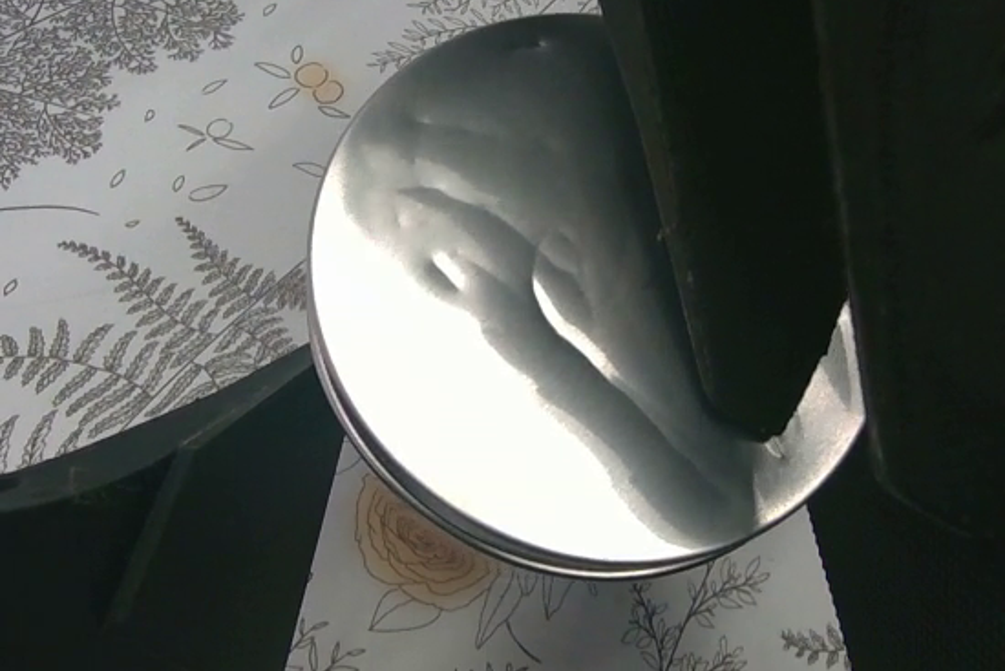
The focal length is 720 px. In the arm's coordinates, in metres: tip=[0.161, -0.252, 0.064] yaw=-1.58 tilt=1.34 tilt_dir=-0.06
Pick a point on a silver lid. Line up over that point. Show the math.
Silver lid: pixel (501, 351)
Spot straight below the gripper: (563, 354)
Error right in the image ≈ -0.018 m
Error up in the image ≈ -0.015 m
Image right, in the arm's axes = (cos(yaw), sin(yaw)) = (cos(-1.58), sin(-1.58)) = (-0.009, -1.000)
Image up, in the arm's axes = (-sin(yaw), cos(yaw)) = (1.000, -0.009)
Move = error right · image right + error up · image up = -0.018 · (-0.009, -1.000) + (-0.015) · (1.000, -0.009) = (-0.015, 0.018) m
Goal = tip + move = (0.161, -0.252) + (-0.015, 0.018) = (0.146, -0.234) m
Length of the move = √((-0.015)² + 0.018²) = 0.023 m
Lined up already (within 0.02 m)? 0.023 ≥ 0.02, so no
